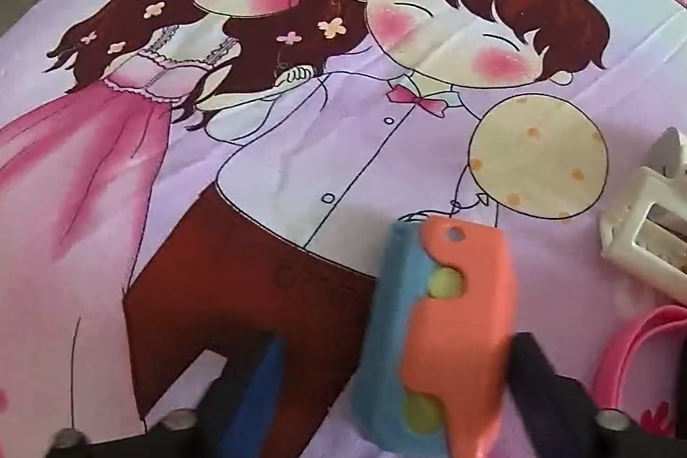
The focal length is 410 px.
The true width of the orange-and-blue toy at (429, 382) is 3.9 cm.
